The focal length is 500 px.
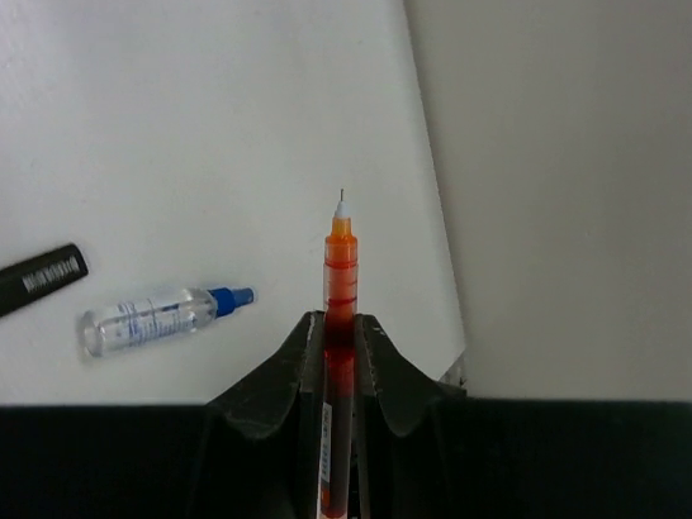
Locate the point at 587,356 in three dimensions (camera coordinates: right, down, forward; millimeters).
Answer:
(297, 119, 618)

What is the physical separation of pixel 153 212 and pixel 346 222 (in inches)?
10.31

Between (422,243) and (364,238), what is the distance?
0.116 metres

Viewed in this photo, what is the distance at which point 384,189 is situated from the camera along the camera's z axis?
1.831 ft

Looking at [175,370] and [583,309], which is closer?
[175,370]

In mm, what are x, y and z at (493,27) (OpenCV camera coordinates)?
(151, -238, 507)

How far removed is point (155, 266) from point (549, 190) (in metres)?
0.418

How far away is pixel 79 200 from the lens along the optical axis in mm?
319

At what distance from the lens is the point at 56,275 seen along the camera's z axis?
301 mm

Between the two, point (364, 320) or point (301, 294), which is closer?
point (364, 320)

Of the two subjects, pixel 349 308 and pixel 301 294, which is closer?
pixel 349 308

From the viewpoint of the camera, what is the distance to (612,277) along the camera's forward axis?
55.0cm

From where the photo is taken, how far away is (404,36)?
56.4cm

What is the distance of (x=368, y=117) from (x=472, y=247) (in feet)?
0.763

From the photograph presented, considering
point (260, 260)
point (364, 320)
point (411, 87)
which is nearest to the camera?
point (364, 320)

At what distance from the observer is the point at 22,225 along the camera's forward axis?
29.6 centimetres

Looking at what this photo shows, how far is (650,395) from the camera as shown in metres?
0.587

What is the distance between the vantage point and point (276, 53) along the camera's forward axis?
429 mm

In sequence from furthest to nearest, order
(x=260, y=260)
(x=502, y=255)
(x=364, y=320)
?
1. (x=502, y=255)
2. (x=260, y=260)
3. (x=364, y=320)

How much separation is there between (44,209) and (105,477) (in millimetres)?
326

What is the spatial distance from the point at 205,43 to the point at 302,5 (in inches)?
4.56

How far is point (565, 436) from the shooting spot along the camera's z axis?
32mm

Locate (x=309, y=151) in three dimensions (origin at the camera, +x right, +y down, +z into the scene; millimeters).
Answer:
(-34, -102, 469)
